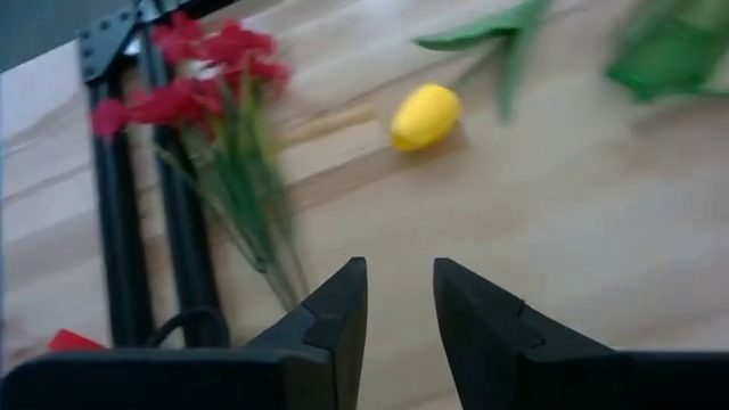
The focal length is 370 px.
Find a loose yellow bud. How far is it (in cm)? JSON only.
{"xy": [427, 117], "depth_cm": 22.6}
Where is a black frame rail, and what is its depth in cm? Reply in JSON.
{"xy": [120, 229], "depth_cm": 25.9}
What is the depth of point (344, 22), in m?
0.29
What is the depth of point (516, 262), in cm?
22.3
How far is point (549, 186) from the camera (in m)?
0.23
